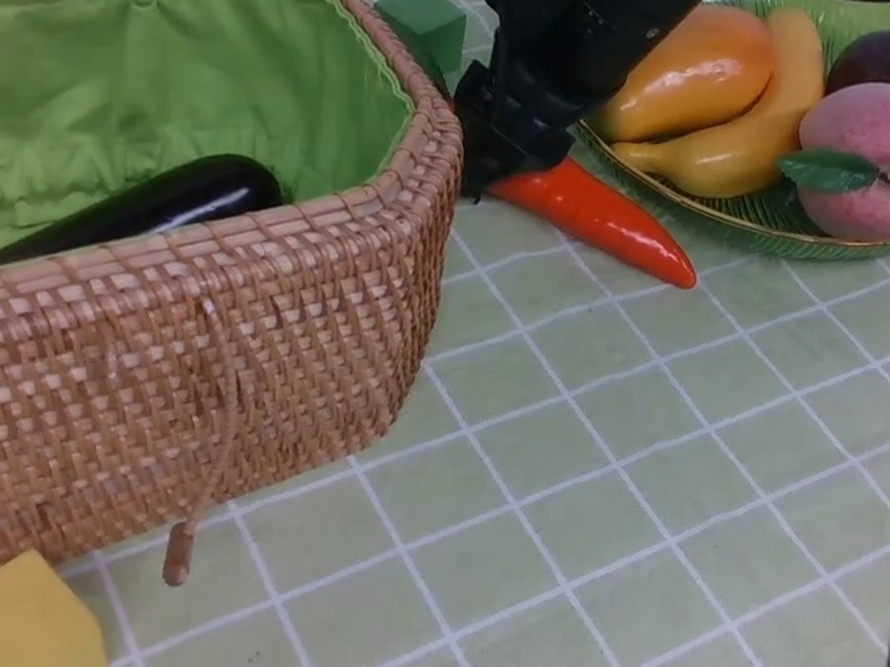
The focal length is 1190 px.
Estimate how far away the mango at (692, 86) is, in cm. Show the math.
True span ≈ 9.1 cm
Endpoints: (639, 140), (759, 19)
Span in the image = √((759 - 639)² + (140 - 19)²) = 170 px
Distance from the camera = focal length × true span / span in the image = 1190 × 9.1 / 170 = 63.7 cm
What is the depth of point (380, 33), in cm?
43.6
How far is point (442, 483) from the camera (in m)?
0.466
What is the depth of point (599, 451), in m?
0.493
